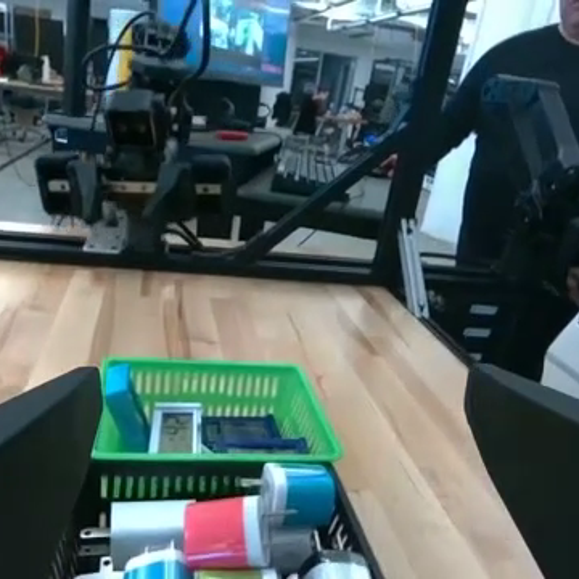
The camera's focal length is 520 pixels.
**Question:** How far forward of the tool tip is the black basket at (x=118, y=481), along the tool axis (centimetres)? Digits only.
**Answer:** 13.9

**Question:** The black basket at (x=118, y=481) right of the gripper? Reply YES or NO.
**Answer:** NO

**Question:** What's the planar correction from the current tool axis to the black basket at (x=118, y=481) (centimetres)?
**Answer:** 7.8 to the left, 14.1 down

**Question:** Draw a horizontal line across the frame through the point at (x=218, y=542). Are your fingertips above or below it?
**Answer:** above

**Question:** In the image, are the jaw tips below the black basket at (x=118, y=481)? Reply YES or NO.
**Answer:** NO

